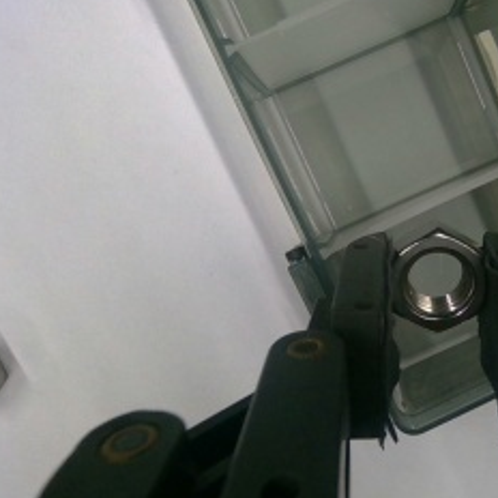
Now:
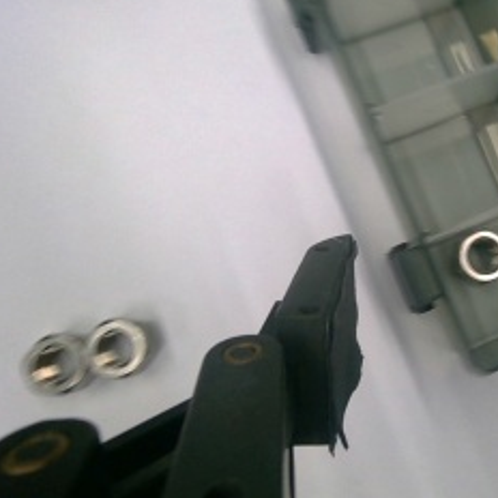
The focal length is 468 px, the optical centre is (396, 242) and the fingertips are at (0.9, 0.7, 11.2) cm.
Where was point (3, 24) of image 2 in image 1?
out of view
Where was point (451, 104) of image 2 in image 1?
[379, 23]
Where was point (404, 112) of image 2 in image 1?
[295, 43]
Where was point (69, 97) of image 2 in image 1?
out of view
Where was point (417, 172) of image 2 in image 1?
[335, 128]
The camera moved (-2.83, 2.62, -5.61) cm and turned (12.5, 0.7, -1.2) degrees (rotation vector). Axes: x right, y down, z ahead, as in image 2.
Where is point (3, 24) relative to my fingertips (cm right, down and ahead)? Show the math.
In image 1: out of view, so can't triangulate
Depth by eye ≈ 19.1 cm
Right of the camera ≈ -16.2 cm
Down from the camera ≈ -9.0 cm
Offset = (right, down, depth) - fingertips = (-16.2, -9.0, 19.1) - (0.9, 0.7, 11.2) = (-17.1, -9.7, 7.9) cm
Between the fingers? no
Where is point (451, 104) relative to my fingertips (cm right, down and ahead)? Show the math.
In image 1: (379, 23)
Lens distortion: small
Without the rotation = (379, 23) rotated by (-12.5, -0.7, 1.2) degrees = (378, 137)
Disparity in x = 378 - 451 = -73 px
Pixels from centre = 378 - 396 = -18 px
Depth = (focal length × move right - pixels from centre × move ahead) / disparity = (468 × (-2.83) - (-18) × (-5.61)) / (-73) = (-1324.44 - 100.98) / (-73) = -1425.42 / (-73) = 19.5 cm
Right of the camera = (x - centre x) × depth / focal length = (451 - 396) × 19.5 / 468 = 2.3 cm
Down from the camera = (y - centre y) × depth / focal length = (104 - 242) × 19.5 / 468 = -5.8 cm
Offset = (right, down, depth) - fingertips = (2.3, -5.8, 19.5) - (0.9, 0.7, 11.2) = (1.4, -6.5, 8.3) cm
Between the fingers? no
